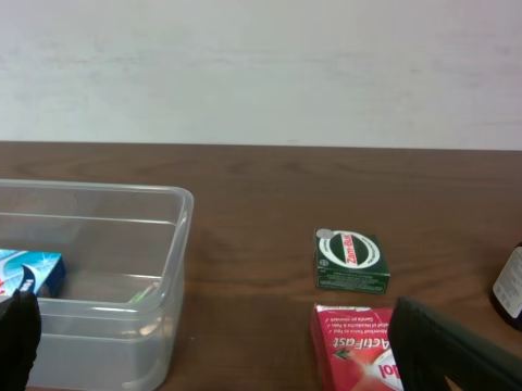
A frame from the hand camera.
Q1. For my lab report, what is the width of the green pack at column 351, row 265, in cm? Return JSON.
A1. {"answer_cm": 6.1}

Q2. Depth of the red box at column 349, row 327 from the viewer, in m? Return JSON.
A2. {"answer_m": 0.247}

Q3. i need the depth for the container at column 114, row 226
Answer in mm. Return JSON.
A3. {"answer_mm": 312}

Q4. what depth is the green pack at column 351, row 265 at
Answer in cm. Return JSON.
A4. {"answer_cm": 31.6}

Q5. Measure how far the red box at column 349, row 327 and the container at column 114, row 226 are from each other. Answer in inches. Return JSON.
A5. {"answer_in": 8.1}

